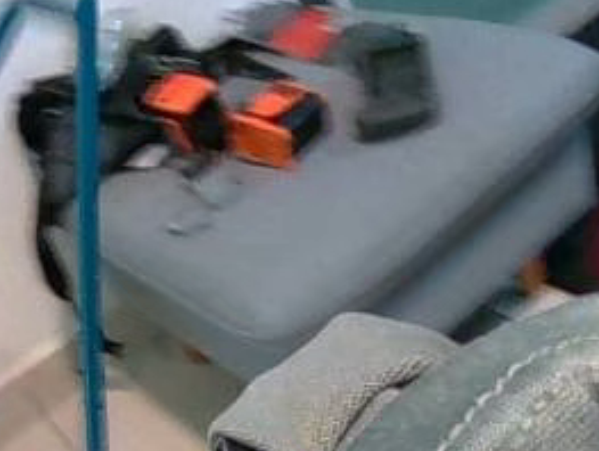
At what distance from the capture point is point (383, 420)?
0.08 metres

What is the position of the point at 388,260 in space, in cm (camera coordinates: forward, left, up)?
(91.5, -8.5, -3.6)

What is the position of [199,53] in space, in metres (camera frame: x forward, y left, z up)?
(1.281, 0.140, 0.233)

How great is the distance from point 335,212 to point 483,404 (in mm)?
878

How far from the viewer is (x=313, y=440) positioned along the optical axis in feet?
0.29

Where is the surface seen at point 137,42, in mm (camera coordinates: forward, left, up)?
(1229, 216, 241)

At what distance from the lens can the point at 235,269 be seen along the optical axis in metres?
0.94

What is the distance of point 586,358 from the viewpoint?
0.247 ft

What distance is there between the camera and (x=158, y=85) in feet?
3.71

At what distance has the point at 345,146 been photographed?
1.03m

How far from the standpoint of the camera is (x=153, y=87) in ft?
3.69

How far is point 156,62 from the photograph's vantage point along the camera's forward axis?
120.7 cm

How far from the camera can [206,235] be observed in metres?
0.99

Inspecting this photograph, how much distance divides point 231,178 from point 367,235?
0.21m
